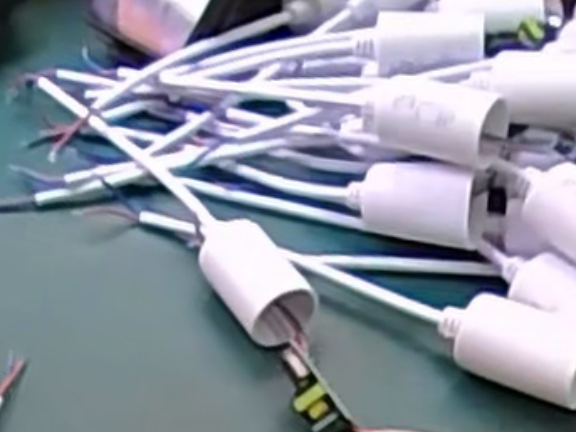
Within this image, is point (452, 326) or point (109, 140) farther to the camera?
point (109, 140)

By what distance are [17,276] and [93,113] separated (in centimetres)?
9.8

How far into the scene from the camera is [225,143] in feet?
1.69

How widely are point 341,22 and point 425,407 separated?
208 millimetres

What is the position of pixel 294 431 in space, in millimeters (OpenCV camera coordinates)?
(2, 74, 403)

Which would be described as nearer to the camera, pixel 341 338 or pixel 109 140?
pixel 341 338

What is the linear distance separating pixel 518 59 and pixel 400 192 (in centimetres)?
7.1

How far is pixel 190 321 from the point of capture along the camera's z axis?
1.466ft

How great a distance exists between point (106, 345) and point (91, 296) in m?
0.03

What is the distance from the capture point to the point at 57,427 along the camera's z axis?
40.6 cm

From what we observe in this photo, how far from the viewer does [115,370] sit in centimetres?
42.8

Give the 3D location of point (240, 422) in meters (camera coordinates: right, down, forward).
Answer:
(-0.017, 0.072, 0.409)

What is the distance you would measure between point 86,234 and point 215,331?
78mm

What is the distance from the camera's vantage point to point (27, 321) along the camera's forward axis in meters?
0.45

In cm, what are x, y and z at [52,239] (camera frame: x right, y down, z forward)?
(-9.8, 1.0, 47.9)

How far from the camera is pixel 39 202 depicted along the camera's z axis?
489 mm

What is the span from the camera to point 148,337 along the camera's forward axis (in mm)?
443

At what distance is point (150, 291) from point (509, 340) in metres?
0.14

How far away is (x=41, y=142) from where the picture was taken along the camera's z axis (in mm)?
520

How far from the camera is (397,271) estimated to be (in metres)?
0.47
